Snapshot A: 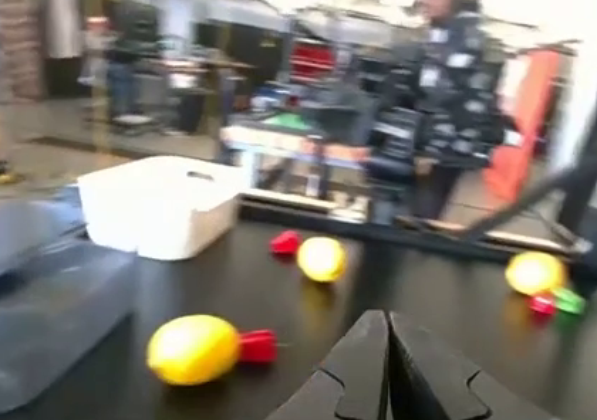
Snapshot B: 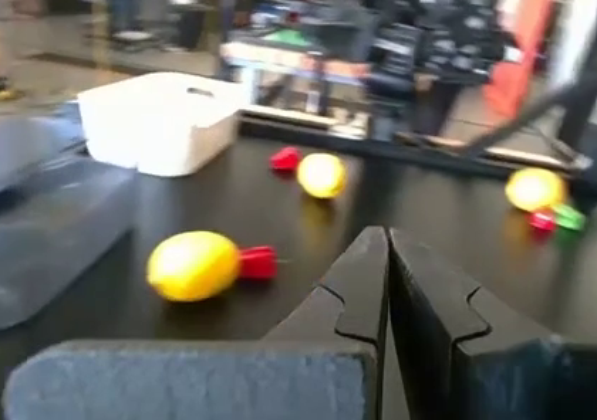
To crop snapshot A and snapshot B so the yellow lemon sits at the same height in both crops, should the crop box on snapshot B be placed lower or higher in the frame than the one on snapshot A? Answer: higher
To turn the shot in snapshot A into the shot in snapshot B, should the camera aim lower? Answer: yes
